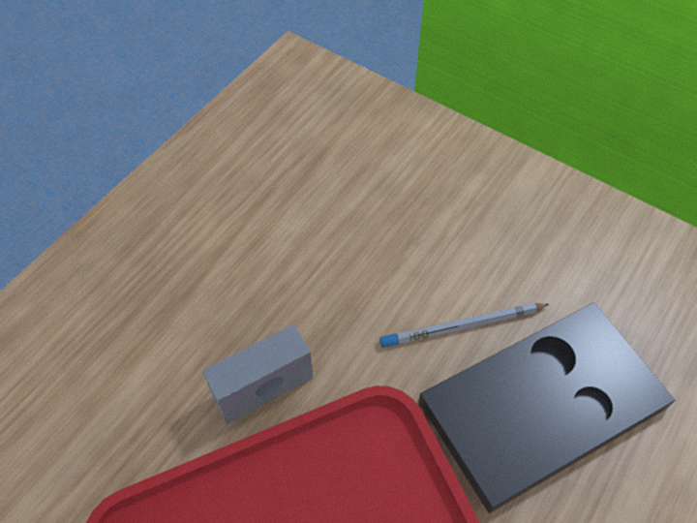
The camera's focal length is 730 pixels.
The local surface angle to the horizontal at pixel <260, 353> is 0 degrees.
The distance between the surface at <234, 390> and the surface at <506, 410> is 19.1 centimeters.
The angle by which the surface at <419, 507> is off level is 0 degrees.
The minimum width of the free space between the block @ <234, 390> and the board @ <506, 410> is 8.0 centimeters.
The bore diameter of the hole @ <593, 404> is 2.8 centimeters.
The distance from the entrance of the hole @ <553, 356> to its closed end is 1.4 centimeters.
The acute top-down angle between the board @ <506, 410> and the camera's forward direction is 62 degrees.
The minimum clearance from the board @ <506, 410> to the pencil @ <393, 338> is 1.8 centimeters.
